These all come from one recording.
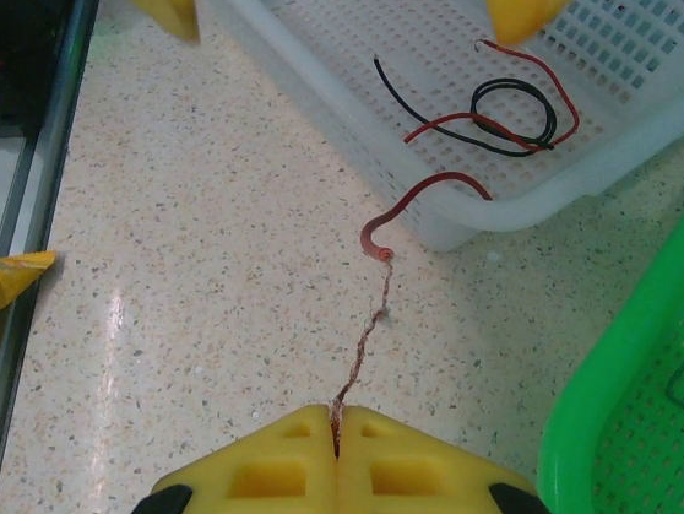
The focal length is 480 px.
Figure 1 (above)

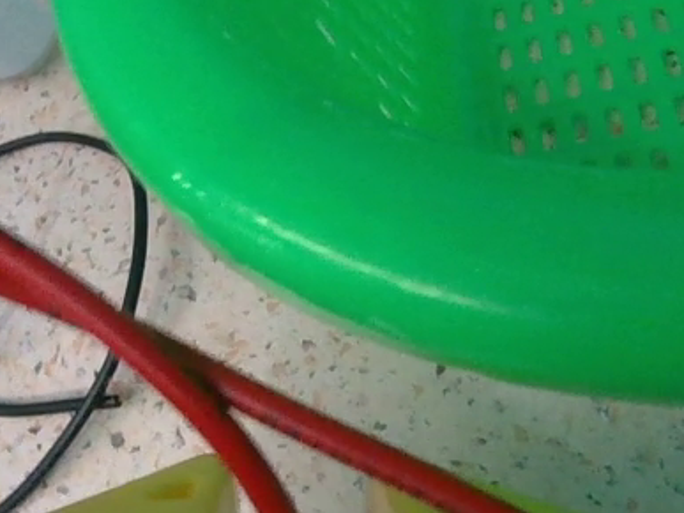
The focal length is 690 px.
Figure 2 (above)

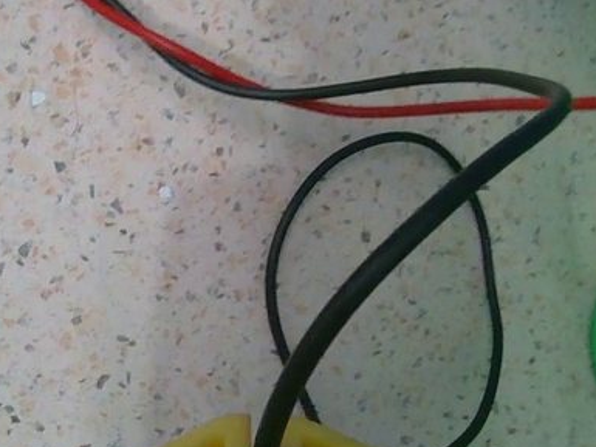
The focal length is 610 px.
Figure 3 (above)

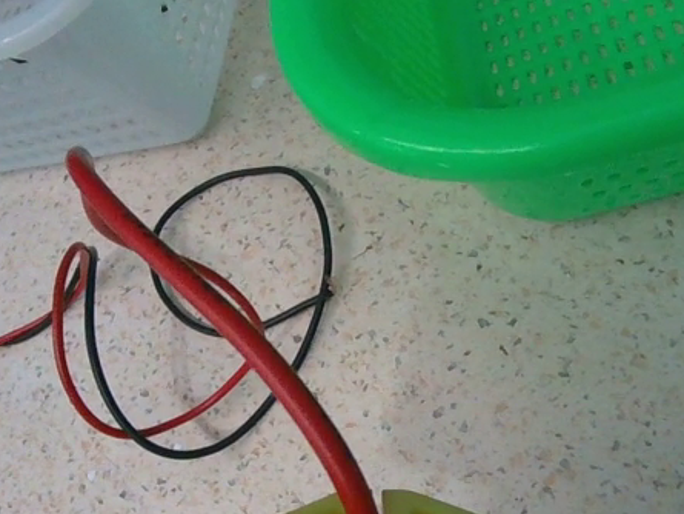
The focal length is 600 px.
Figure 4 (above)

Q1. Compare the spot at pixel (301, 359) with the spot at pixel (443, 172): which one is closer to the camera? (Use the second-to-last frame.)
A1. the spot at pixel (301, 359)

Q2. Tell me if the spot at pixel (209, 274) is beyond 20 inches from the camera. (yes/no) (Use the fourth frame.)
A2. no

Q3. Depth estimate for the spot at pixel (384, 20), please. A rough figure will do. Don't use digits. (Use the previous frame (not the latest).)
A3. eight inches

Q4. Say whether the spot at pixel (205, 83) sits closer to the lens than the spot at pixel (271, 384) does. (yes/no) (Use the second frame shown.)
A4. yes

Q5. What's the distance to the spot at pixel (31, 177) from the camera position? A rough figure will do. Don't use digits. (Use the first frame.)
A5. thirteen inches

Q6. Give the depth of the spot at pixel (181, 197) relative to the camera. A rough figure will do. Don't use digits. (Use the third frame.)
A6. seven inches

